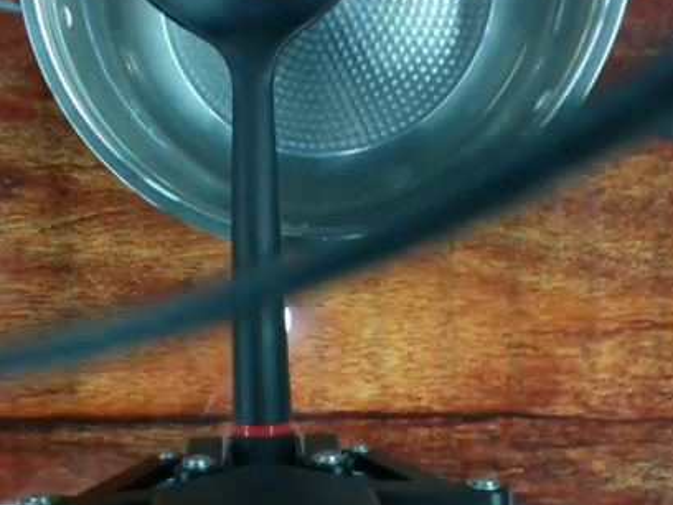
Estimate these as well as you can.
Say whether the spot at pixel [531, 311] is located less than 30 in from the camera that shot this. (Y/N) Y.
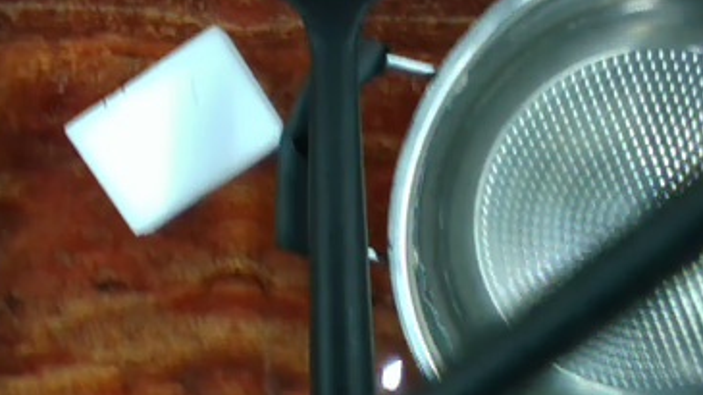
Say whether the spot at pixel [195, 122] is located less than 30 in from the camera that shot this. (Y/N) Y.
